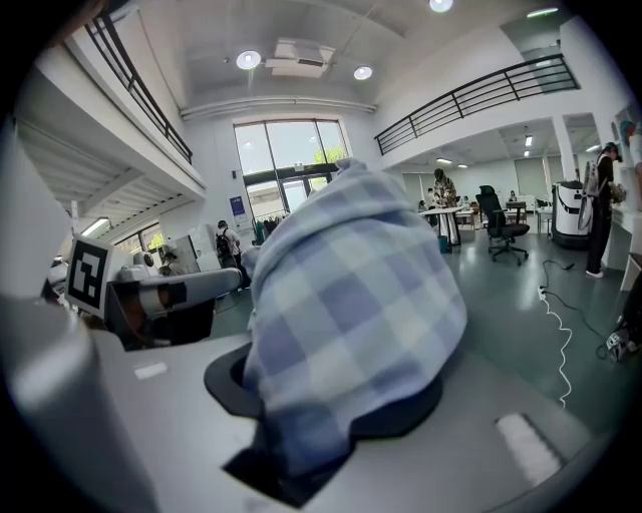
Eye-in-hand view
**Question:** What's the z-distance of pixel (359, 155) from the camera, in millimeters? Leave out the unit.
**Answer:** 4292

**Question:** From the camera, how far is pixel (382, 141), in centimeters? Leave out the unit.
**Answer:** 426.0

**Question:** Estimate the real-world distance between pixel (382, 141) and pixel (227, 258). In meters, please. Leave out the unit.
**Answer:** 5.699

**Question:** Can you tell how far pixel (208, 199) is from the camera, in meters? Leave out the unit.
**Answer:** 2.887

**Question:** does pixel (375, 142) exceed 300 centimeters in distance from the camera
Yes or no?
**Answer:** yes

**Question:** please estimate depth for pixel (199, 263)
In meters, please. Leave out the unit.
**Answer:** 2.667

